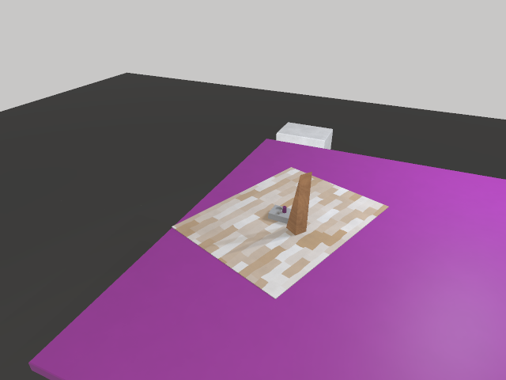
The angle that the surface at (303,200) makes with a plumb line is 0°.
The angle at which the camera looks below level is 30°.
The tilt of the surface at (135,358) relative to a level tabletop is 0°.
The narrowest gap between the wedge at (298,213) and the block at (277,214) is 0.009 m.
